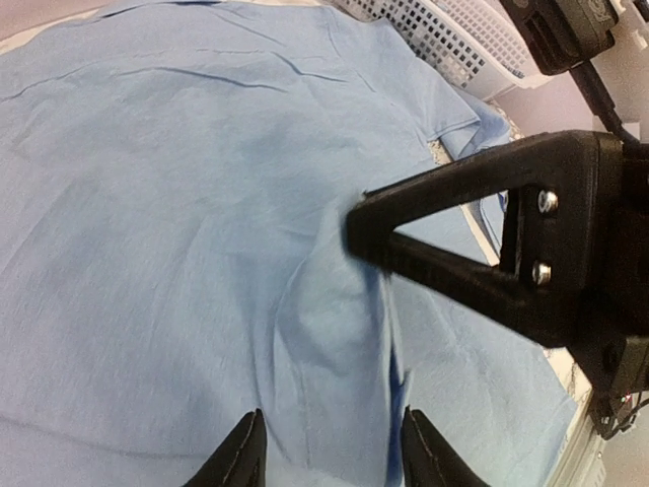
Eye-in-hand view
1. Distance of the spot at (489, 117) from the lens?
Roughly 34.1 centimetres from the viewpoint.
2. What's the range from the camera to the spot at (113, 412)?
Looks like 15.5 centimetres.
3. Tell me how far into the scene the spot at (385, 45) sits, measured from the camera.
The spot at (385, 45) sits about 35.9 centimetres away.
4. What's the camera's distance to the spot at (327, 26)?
Roughly 36.3 centimetres.
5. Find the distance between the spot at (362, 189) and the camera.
Depth: 28.7 centimetres.
